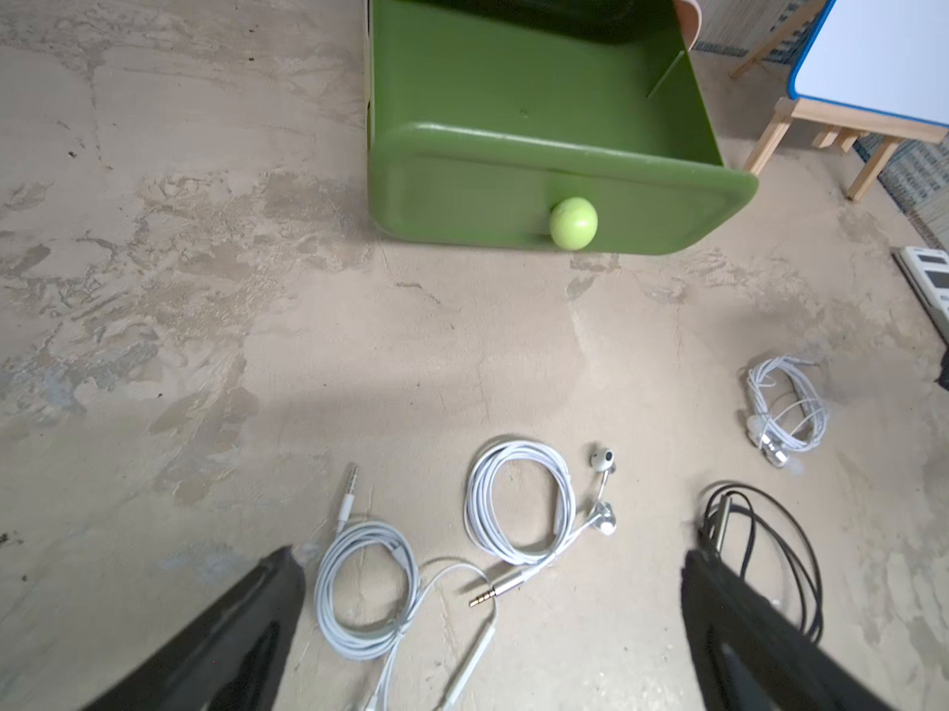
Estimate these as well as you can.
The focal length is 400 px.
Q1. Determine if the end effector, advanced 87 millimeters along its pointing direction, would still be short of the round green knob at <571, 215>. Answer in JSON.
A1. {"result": true}

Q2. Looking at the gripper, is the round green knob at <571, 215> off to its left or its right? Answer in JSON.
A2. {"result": "right"}

